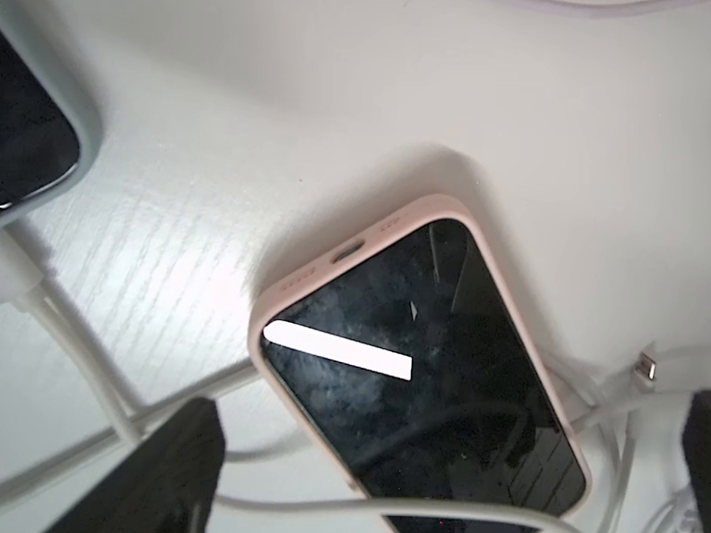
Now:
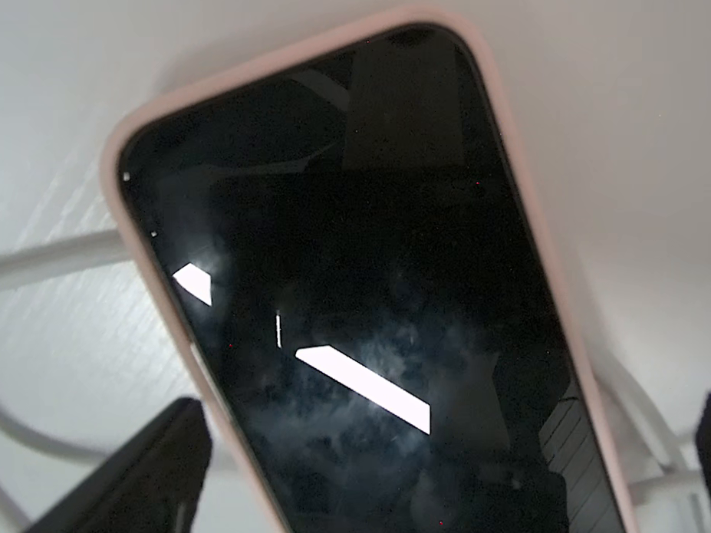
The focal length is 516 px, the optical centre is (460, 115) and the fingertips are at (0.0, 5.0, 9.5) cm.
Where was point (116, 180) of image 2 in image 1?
[259, 344]
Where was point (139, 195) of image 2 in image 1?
[273, 350]
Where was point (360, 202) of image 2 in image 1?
[411, 320]
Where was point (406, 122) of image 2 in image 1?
[434, 273]
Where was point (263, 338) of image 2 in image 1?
[356, 411]
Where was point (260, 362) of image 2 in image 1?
[355, 424]
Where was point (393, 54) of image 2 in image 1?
[422, 236]
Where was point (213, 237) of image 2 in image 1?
[321, 364]
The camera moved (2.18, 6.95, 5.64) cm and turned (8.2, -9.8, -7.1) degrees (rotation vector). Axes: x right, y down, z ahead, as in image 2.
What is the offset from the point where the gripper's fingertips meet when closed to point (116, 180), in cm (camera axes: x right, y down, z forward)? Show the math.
In image 1: (259, 344)
Lens distortion: small, but non-square pixels can throw off triangulation
Estimated depth ≈ 9.9 cm
Right of the camera = (x - centre x) * depth / focal length = (116 - 460) * 9.9 / 516 = -6.6 cm
Down from the camera = (y - centre y) * depth / focal length = (180 - 115) * 9.9 / 516 = 1.2 cm
Offset = (right, down, depth) - fingertips = (-6.6, 1.2, 9.9) - (0.0, 5.0, 9.5) = (-6.6, -3.8, 0.4) cm
If I closed now, would that point be between the fingertips? no
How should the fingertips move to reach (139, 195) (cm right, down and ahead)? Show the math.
In image 1: (273, 350)
Lens distortion: small, but non-square pixels can throw off triangulation
Estimated depth ≈ 9.9 cm
Right of the camera = (x - centre x) * depth / focal length = (139 - 460) * 9.9 / 516 = -6.2 cm
Down from the camera = (y - centre y) * depth / focal length = (195 - 115) * 9.9 / 516 = 1.5 cm
Offset = (right, down, depth) - fingertips = (-6.2, 1.5, 9.9) - (0.0, 5.0, 9.5) = (-6.2, -3.5, 0.4) cm
If I closed now, would that point be between the fingertips? no
